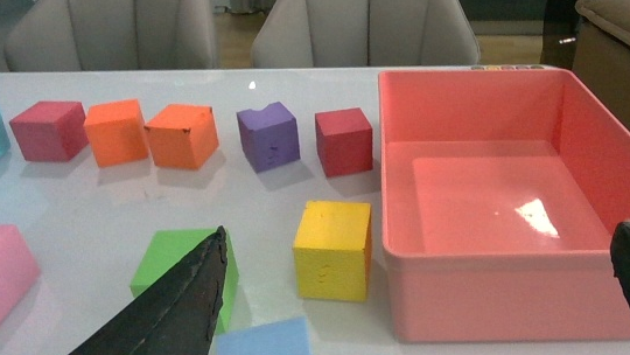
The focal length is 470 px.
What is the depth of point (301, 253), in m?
0.382
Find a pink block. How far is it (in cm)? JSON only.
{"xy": [49, 131], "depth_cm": 58.8}
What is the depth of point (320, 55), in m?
1.076
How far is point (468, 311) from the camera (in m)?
0.342
